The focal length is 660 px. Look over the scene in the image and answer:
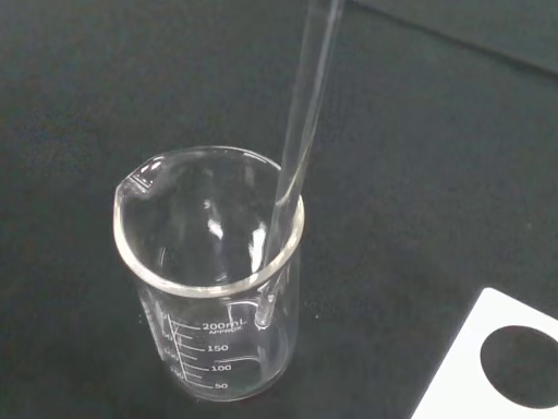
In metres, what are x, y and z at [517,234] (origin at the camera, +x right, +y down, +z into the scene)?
(0.128, 0.013, 0.353)

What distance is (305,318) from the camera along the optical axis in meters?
0.322

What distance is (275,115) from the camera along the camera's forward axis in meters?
0.413

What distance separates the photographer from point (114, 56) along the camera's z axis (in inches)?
17.69

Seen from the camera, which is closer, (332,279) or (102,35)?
(332,279)

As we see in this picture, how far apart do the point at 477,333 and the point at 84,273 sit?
0.203 metres

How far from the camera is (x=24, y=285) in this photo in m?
0.336

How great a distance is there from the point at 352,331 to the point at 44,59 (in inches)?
10.90

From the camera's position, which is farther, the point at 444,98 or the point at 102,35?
the point at 102,35

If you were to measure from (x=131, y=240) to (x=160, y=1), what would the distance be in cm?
29.7

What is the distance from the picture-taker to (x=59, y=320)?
0.323 metres

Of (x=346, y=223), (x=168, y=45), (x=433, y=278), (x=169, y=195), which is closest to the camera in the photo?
(x=169, y=195)

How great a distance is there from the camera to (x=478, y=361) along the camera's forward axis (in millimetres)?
215

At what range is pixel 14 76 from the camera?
436 mm

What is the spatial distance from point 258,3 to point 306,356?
281 millimetres

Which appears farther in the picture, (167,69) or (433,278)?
(167,69)

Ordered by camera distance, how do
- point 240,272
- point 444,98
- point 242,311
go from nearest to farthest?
point 242,311
point 240,272
point 444,98

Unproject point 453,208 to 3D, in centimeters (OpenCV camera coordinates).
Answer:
(9.7, 0.0, 36.5)

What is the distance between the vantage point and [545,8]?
0.482 metres

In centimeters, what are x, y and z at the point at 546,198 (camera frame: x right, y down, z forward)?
(14.9, -0.6, 36.9)

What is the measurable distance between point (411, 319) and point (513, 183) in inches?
4.39

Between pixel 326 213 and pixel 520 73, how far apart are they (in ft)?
0.580

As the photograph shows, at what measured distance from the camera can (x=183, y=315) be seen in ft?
0.777
